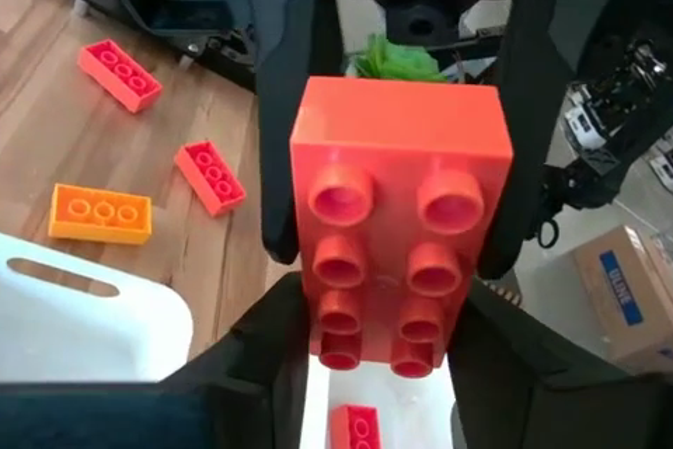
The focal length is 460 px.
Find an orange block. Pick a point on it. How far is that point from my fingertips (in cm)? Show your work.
Where the fingertips would meet: pixel (377, 297), depth ≈ 11.0 cm
Orange block: pixel (403, 149), depth ≈ 6.7 cm
Ahead = object depth − fingertip depth = 6.7 − 11.0 = -4.3 cm
Right of the fingertips ≈ 0.0 cm
Down from the fingertips ≈ -2.9 cm
Total distance = √(ahead² + right² + down²) = √((-4.3)² + 0.0² + (-2.9)²) = 5.2 cm
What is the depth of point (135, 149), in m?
0.39
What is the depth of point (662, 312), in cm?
247.2
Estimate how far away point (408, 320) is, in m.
0.09
